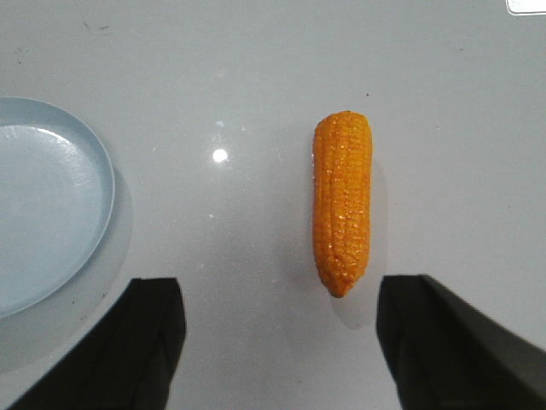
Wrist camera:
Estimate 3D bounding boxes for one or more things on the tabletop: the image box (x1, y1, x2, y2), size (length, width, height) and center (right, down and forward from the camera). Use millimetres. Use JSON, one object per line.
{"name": "orange toy corn", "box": [313, 111, 373, 297], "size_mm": [127, 39, 48], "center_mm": [49, 0, 302]}

